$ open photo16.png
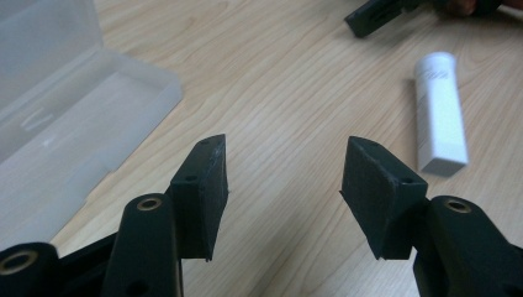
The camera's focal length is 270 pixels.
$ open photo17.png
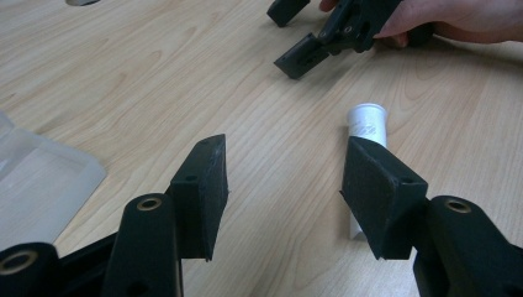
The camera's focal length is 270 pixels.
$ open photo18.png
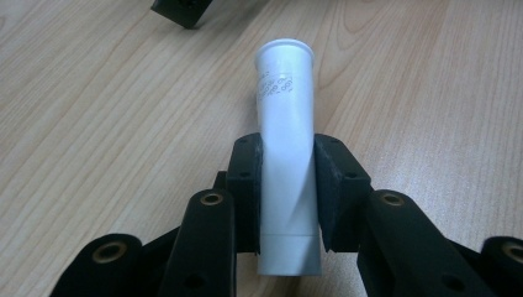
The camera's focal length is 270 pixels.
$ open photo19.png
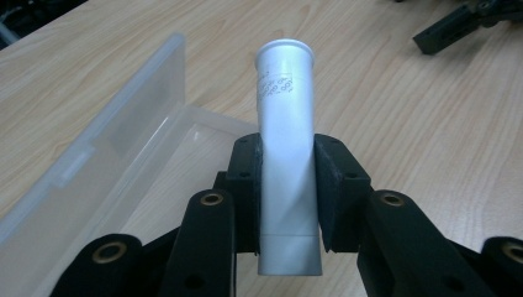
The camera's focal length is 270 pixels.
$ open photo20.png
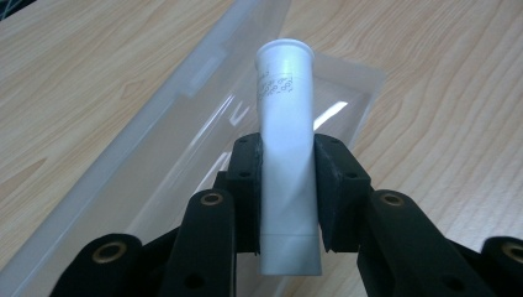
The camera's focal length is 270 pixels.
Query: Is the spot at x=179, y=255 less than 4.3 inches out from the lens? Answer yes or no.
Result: yes
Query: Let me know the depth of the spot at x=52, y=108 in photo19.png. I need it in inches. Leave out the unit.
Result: 9.7
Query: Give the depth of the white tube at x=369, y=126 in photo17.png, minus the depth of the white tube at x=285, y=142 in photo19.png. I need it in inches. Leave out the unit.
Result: 3.1
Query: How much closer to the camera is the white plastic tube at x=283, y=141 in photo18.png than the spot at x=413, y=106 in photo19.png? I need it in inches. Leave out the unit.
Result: 4.3
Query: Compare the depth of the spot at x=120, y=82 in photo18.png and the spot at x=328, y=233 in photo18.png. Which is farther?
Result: spot at x=120, y=82 in photo18.png
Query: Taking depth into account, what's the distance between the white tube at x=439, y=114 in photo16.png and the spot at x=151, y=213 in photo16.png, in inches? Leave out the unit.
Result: 6.7
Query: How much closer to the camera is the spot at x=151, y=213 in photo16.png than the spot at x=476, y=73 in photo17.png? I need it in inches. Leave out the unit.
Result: 6.6
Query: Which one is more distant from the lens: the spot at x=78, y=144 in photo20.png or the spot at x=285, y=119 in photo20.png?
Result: spot at x=78, y=144 in photo20.png
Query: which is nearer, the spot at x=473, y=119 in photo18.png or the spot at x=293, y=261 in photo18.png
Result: spot at x=293, y=261 in photo18.png
